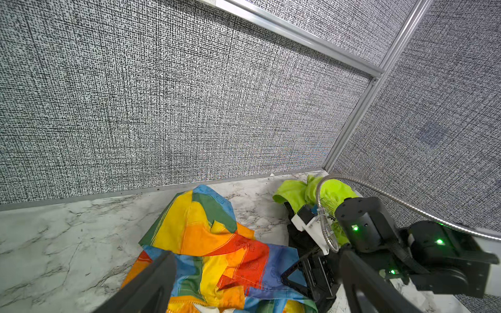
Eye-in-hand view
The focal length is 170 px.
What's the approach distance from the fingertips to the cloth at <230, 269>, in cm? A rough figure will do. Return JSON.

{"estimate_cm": 17}

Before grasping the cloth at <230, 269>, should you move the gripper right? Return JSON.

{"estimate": false}

